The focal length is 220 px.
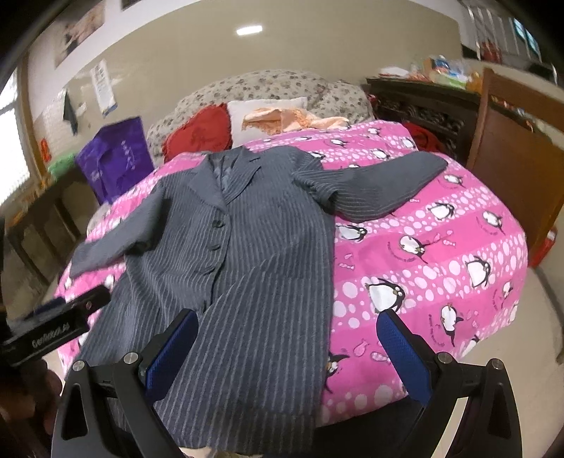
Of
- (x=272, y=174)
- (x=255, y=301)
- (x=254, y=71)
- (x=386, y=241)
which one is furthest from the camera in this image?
(x=254, y=71)

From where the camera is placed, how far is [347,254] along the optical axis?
0.314 m

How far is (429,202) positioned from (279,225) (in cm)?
29.8

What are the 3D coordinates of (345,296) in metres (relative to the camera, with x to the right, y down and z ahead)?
(0.075, 0.059, 0.260)

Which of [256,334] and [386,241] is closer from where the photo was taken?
[256,334]

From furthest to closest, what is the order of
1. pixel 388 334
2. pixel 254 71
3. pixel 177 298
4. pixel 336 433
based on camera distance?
1. pixel 254 71
2. pixel 177 298
3. pixel 336 433
4. pixel 388 334

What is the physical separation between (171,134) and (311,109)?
0.763 metres

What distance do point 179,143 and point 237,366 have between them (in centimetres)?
110.8

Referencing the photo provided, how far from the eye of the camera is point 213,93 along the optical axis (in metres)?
0.930

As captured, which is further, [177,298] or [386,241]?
[386,241]

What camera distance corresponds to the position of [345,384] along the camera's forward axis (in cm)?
17.7

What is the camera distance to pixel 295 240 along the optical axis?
0.317 meters

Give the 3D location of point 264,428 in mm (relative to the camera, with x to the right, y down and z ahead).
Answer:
(-17, 146, 133)

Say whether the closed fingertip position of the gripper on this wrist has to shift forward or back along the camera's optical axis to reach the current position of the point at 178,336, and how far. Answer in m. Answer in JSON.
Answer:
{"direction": "back", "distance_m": 0.043}

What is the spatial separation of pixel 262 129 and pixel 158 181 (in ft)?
1.897

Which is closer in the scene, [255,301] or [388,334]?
[388,334]

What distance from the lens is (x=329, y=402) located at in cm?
16.6

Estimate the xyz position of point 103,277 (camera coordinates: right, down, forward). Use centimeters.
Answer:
(-38.7, 5.9, 34.2)

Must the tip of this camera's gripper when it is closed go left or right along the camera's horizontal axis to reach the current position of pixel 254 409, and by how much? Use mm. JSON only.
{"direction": "left", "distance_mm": 27}

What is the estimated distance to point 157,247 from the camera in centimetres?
37.9

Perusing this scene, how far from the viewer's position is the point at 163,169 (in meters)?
0.569

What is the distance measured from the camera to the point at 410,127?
633mm

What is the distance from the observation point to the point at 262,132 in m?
0.888

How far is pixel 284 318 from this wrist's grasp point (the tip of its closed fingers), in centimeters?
9.9

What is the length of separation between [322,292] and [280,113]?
32.20 inches

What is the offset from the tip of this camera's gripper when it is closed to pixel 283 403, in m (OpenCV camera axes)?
(-0.003, 0.094, 0.023)

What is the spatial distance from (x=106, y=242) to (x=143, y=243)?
0.164 meters
